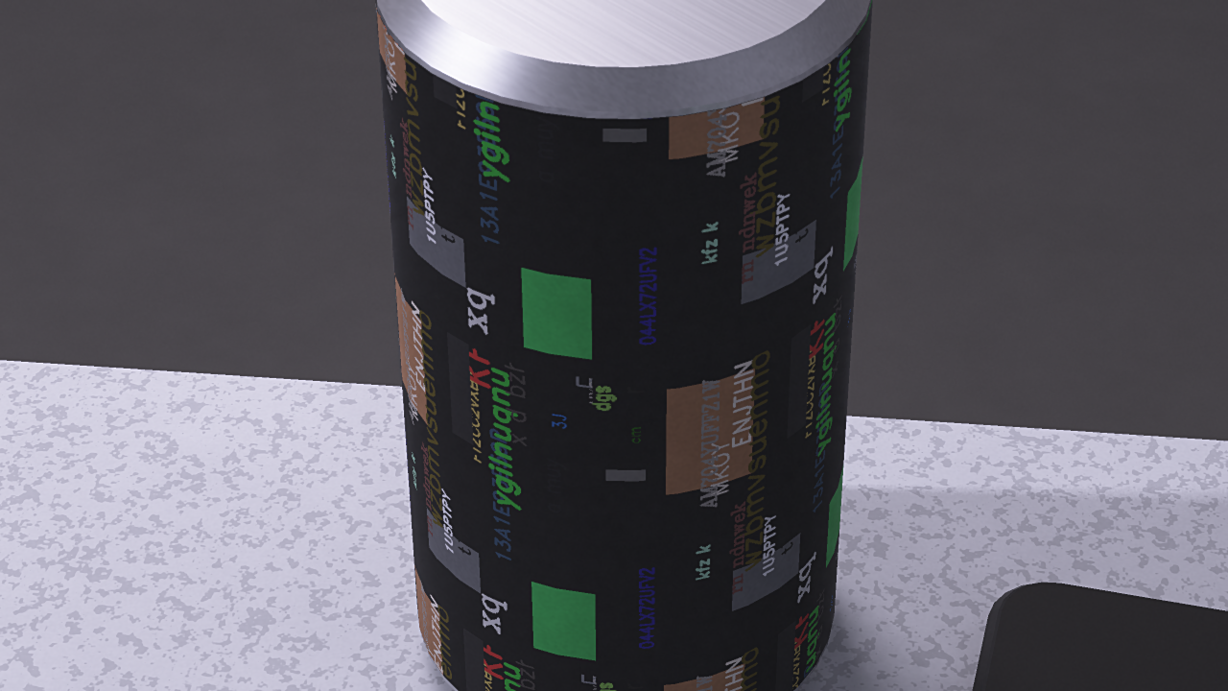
depth order the spot at column 1098, row 670 vs the spot at column 37, row 343 - farther: the spot at column 37, row 343
deeper of the spot at column 1050, row 652 and the spot at column 313, row 353: the spot at column 313, row 353
the spot at column 393, row 346 camera distance: 1.48 meters
the spot at column 1010, row 393 distance from lens: 1.44 meters
depth to the spot at column 389, row 237: 1.56 meters
